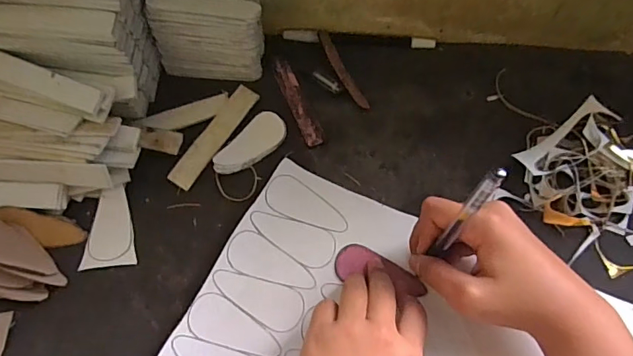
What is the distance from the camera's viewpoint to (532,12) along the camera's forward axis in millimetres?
411

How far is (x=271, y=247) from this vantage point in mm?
359

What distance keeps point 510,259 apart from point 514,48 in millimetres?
248

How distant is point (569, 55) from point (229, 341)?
39.7cm

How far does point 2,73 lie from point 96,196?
0.392ft

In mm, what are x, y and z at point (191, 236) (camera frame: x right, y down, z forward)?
(-101, 47, 367)

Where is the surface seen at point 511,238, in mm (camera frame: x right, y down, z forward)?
(121, 37, 283)

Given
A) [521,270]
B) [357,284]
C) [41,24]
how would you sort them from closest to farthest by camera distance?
[521,270]
[357,284]
[41,24]

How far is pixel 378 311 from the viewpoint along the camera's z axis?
286 millimetres

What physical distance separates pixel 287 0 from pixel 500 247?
0.278 m

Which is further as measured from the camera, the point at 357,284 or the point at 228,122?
the point at 228,122

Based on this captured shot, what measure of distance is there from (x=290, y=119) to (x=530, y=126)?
0.211 m

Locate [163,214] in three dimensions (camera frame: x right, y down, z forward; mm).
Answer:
(-125, 30, 373)

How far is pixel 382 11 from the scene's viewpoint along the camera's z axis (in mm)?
419

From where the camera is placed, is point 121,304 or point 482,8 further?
point 482,8

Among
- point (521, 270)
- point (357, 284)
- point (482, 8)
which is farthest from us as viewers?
point (482, 8)

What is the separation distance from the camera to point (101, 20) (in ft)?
1.117

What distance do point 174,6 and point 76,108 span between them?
11.2 cm

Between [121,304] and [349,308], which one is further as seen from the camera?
[121,304]

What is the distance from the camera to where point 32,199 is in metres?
0.357

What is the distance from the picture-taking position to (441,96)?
0.423 m

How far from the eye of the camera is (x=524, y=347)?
12.95 inches

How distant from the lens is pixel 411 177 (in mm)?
391
